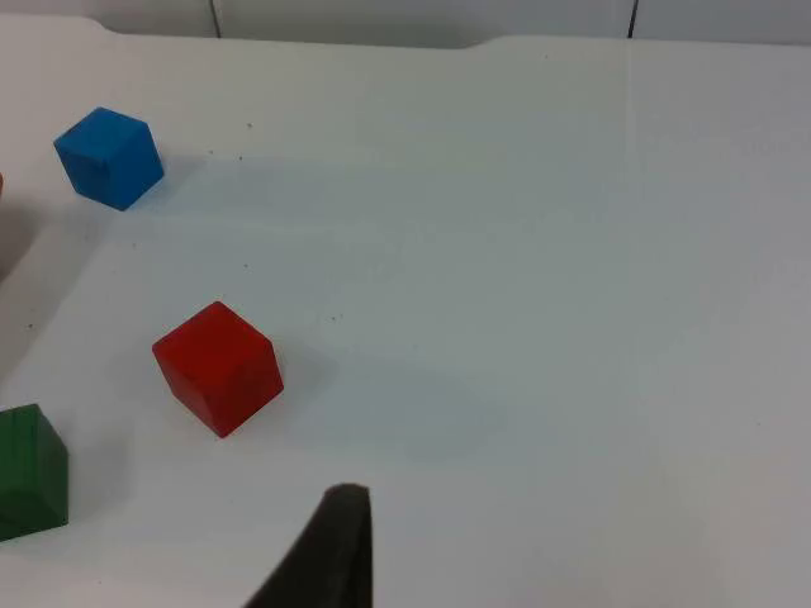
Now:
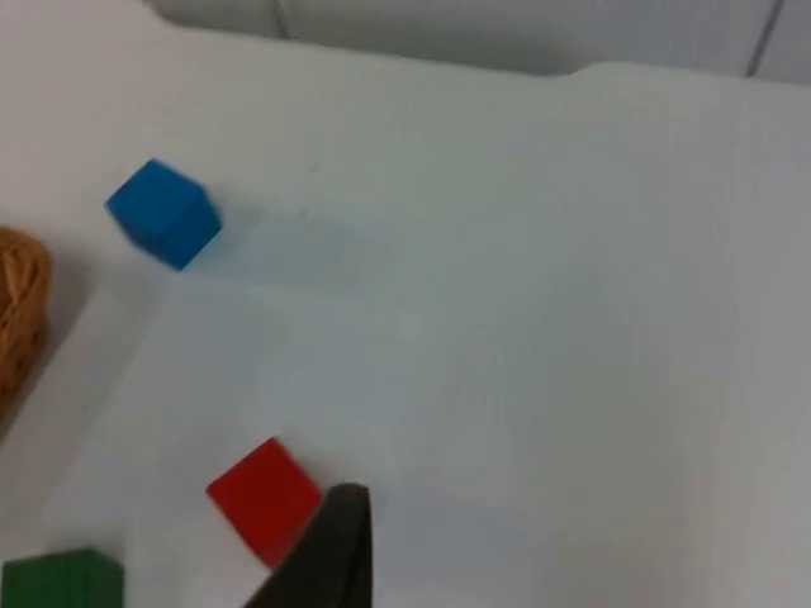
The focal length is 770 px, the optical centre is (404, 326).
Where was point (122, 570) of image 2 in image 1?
[66, 454]
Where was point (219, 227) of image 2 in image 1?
[162, 173]
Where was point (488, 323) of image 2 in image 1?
[420, 228]
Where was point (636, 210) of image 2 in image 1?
[546, 137]
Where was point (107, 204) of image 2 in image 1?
[55, 143]
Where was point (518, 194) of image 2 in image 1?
[440, 133]
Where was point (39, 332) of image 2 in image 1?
out of view
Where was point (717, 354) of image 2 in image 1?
[630, 233]
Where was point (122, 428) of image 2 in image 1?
[68, 336]
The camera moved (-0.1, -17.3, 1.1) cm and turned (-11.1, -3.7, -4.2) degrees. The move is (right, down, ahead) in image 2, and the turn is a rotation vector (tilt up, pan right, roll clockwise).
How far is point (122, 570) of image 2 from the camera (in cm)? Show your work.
In image 1: (66, 454)
Lens distortion: small
Without the rotation = (66, 454) rotated by (11.1, 3.7, 4.2) degrees = (124, 280)
Parallax in y = 280 - 570 = -290 px
Pixels from centre = 280 - 326 = -46 px
Depth = (focal length · move down - pixels from centre · move ahead) / parallax = (770 · (-17.3) - (-46) · 1.1) / (-290) = (-13321 - (-50.6)) / (-290) = -13270.4 / (-290) = 45.8 cm
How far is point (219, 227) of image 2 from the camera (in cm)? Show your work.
In image 1: (162, 173)
Lens distortion: small
Without the rotation = (162, 173) rotated by (11.1, 3.7, 4.2) degrees = (220, -3)
Parallax in y = -3 - 227 = -230 px
Pixels from centre = -3 - 326 = -329 px
Depth = (focal length · move down - pixels from centre · move ahead) / parallax = (770 · (-17.3) - (-329) · 1.1) / (-230) = (-13321 - (-361.9)) / (-230) = -12959.1 / (-230) = 56.3 cm
